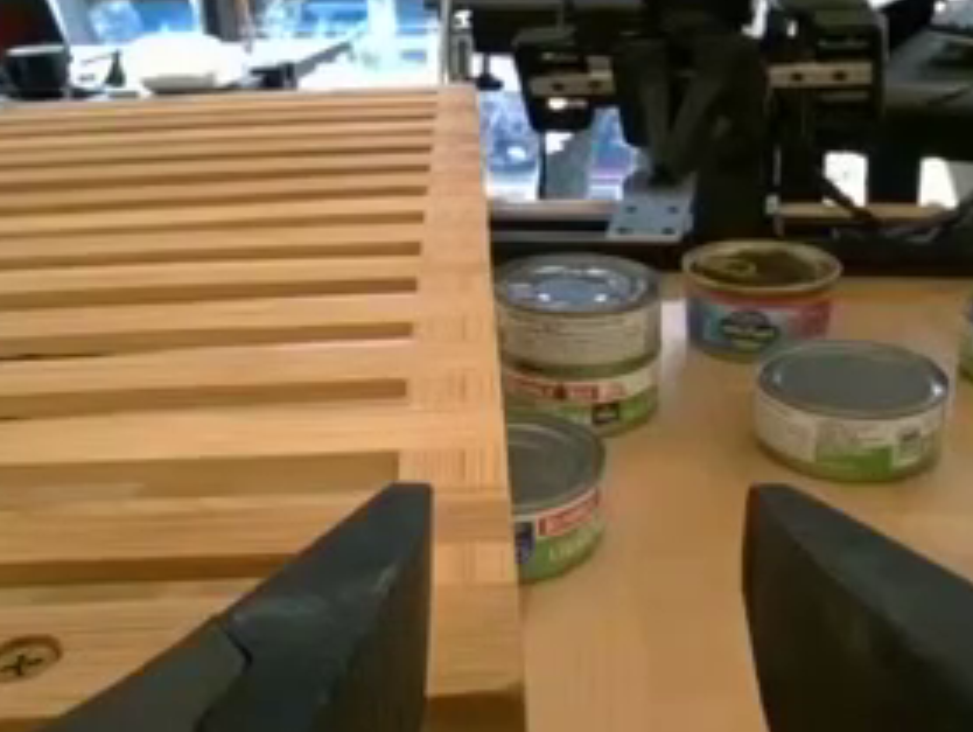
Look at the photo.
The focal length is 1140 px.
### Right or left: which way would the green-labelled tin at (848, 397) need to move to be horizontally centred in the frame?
left

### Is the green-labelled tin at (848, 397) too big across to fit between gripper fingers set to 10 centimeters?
no

